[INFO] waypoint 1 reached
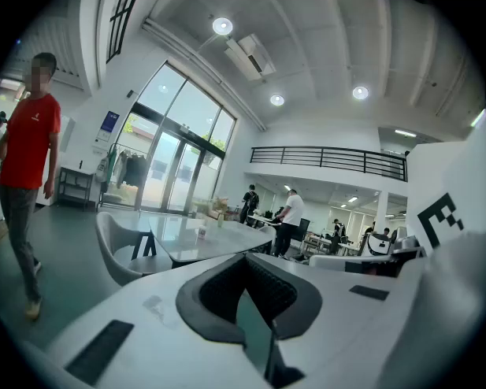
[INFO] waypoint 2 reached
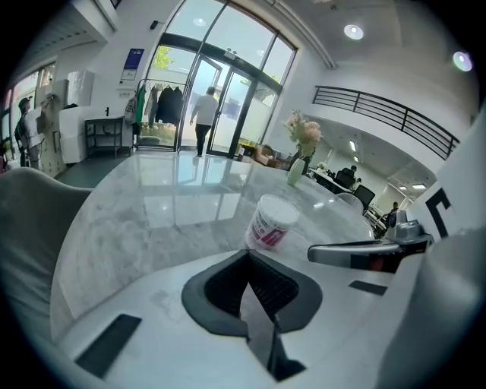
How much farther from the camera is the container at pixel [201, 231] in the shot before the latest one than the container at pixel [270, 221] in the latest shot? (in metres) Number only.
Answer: 0.60
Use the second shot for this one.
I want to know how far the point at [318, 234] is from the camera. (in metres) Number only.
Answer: 0.25
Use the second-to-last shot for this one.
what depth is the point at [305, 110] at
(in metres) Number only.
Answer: 3.86
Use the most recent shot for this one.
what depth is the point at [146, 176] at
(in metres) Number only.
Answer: 0.22
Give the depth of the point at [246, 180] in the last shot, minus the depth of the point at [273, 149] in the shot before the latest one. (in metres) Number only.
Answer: -4.48
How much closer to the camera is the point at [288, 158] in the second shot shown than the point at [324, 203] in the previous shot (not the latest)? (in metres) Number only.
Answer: 2.53
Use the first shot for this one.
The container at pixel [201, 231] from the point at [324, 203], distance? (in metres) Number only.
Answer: 7.59
